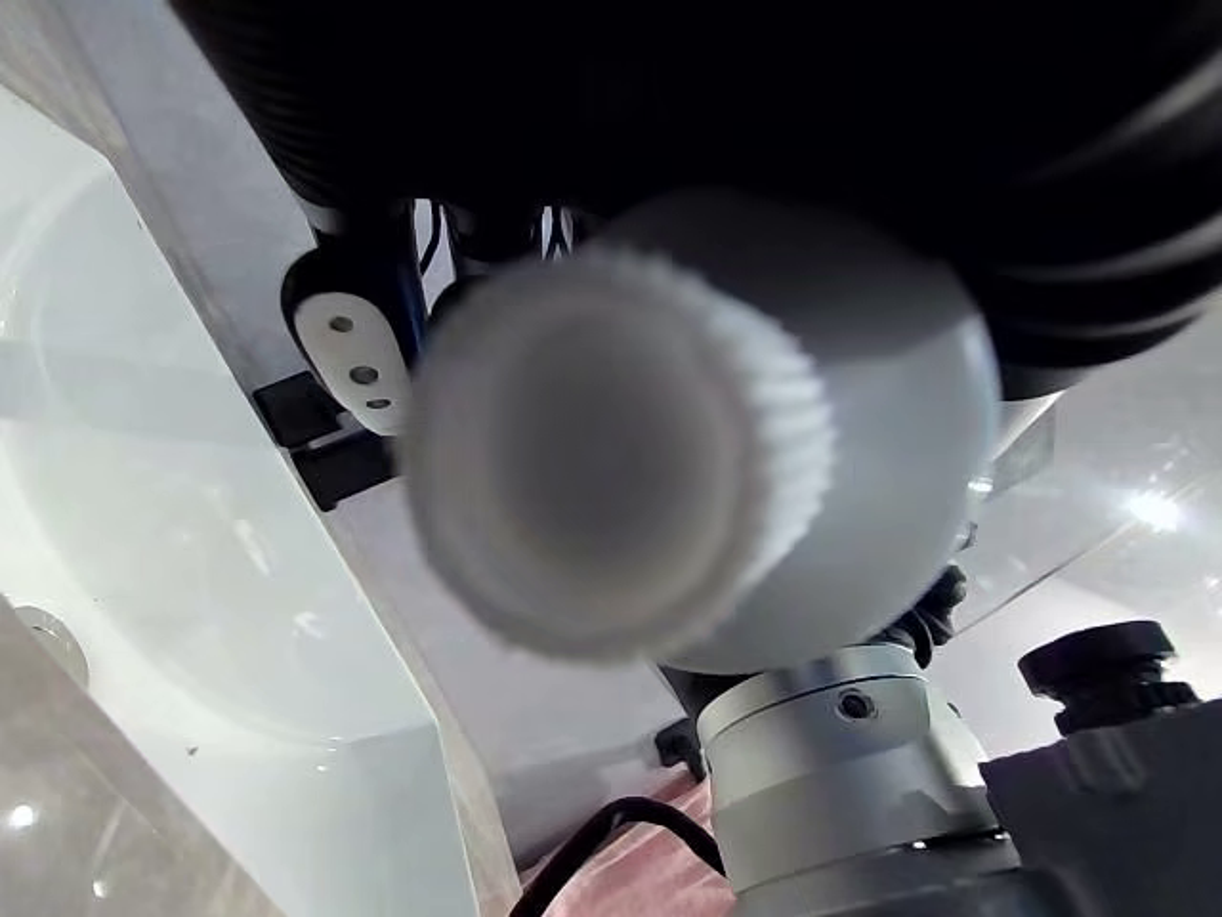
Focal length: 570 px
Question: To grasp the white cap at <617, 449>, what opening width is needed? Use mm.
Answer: 48 mm

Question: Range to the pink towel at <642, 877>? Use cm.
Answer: 69.7 cm

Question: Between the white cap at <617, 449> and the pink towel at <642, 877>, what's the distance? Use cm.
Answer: 80.1 cm

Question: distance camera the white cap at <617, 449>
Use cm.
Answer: 6.6 cm

